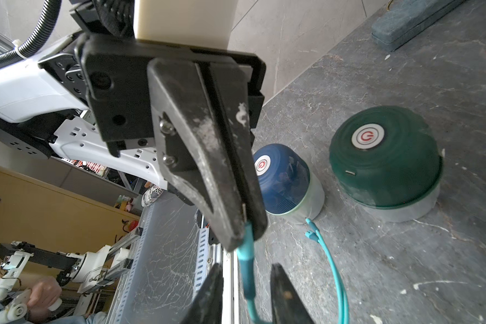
Does the plug located at (x=247, y=272) have to move farther from or closer to the camera to get to the dark blue grinder located at (x=282, y=177)?
(a) farther
(b) closer
(a)
Does the gripper overshoot the dark green grinder located at (x=385, y=160) with its fingertips when it advances 1 inch in its pointing direction?
(a) No
(b) Yes
(a)
The dark blue grinder located at (x=282, y=177) is the target. Which way does the dark green grinder located at (x=385, y=160) have to move in the image to reach it, right or left?
(a) left
(b) right
(a)
The dark green grinder located at (x=385, y=160) is where the plug located at (x=247, y=272) has to end up. Which way does it move, left or right?
(a) right
(b) left
(a)
Starting from the dark blue grinder located at (x=282, y=177), which way in the image do you go to reach the plug located at (x=247, y=272): up or down?
(a) up
(b) down
(b)
The plug located at (x=247, y=272) stays where it is. Does the dark green grinder located at (x=385, y=160) need to move up or down in the image to get there?
(a) down
(b) up
(a)
